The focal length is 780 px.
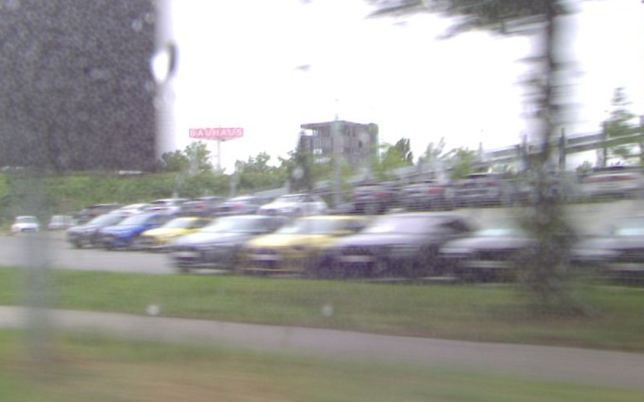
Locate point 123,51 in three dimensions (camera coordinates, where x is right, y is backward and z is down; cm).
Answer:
(-202, -791, -146)

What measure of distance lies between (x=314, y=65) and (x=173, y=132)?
23.3 ft

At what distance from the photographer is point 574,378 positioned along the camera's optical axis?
7067mm

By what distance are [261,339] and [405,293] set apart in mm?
3245

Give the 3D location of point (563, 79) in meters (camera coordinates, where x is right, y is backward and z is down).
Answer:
(3.10, -10.19, -1.51)

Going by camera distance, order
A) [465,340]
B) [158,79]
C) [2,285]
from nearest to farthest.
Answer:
[158,79] → [465,340] → [2,285]

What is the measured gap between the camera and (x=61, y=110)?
7513 millimetres

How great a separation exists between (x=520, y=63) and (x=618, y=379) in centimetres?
497

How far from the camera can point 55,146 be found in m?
7.47

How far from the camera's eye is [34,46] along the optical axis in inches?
288

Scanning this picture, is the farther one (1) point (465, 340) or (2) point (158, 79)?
(1) point (465, 340)

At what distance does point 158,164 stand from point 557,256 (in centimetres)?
531

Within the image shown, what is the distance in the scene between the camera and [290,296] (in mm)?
12973

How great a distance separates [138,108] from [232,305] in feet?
16.1

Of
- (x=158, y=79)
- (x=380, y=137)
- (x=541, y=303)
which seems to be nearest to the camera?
(x=158, y=79)

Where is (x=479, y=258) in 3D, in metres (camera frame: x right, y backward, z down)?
(2.84, -14.09, 1.00)

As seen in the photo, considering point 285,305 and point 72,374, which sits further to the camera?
point 285,305

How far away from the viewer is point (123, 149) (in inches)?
312

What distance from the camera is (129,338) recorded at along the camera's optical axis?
918cm

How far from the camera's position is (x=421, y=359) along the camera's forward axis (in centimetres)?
820

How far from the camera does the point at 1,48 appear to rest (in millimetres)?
7128

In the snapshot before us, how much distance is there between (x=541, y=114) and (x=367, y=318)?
140 inches

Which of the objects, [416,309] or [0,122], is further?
[416,309]
